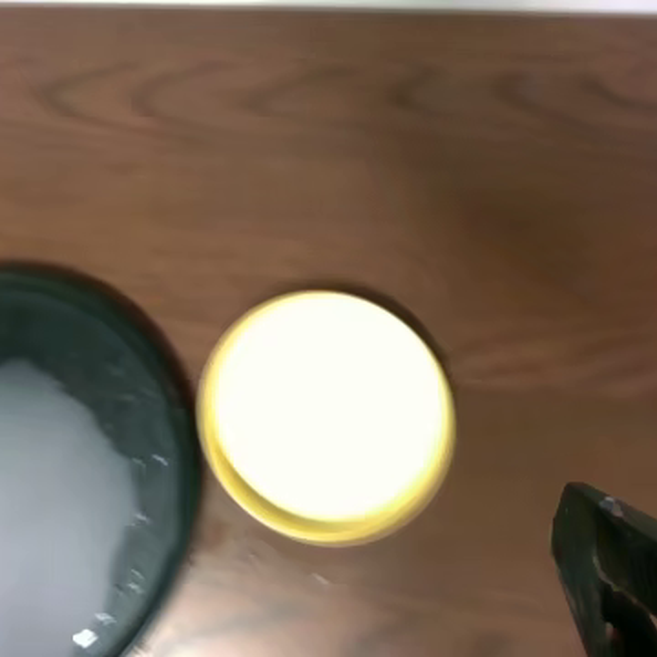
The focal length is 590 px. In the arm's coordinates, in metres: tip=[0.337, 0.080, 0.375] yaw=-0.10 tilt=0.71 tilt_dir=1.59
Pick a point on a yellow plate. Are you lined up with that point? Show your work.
Yellow plate: pixel (323, 413)
Spot straight below the gripper: (292, 502)
Offset right in the picture ≈ 0.025 m
Offset up in the picture ≈ 0.069 m
Picture right, in the arm's axes = (cos(yaw), sin(yaw)) = (cos(-0.10), sin(-0.10)) = (0.995, -0.100)
Picture up, in the arm's axes = (-sin(yaw), cos(yaw)) = (0.100, 0.995)
Move = offset right × picture right + offset up × picture up = 0.025 × (0.995, -0.100) + 0.069 × (0.100, 0.995) = (0.032, 0.066) m
New position = tip + move = (0.337, 0.080) + (0.032, 0.066) = (0.369, 0.146) m
Distance to move = √(0.032² + 0.066²) = 0.073 m
Lined up (within 0.02 m)? 0.073 ≥ 0.02, so no
